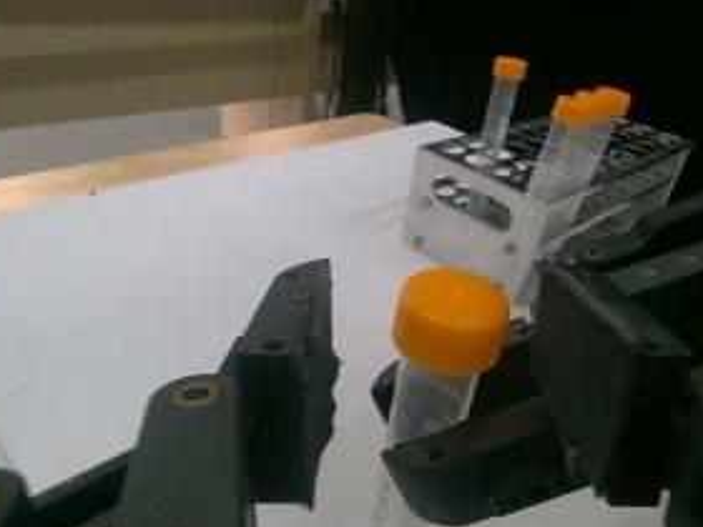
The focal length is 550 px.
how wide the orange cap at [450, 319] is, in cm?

Roughly 2.1 cm.

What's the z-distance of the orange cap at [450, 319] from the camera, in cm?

Depth: 9.9 cm.

